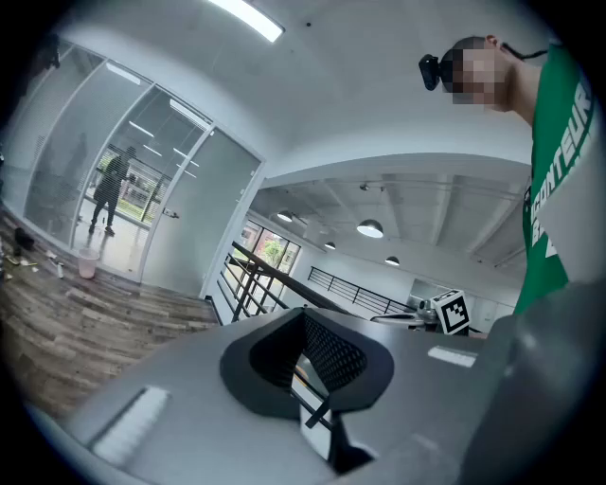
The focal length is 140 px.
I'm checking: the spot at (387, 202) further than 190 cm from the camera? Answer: yes
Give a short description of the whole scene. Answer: A wide fisheye view shows an indoor space with a wood-look floor, glass partitions on the left and dark railings in the middle. A person in a green shirt with a device on their head is at the right, and another figure appears near the glass on the left. Part of a grey device with a black gripper fills the foreground.
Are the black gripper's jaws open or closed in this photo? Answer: They look partly open, with a gap between them.
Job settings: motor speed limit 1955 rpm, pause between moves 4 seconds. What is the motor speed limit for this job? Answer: 1955 rpm
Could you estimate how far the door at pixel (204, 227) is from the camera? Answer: 176 cm
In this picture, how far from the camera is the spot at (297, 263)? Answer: 776 cm
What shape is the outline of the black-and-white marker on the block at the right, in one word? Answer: Square
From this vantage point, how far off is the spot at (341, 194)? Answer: 427 cm
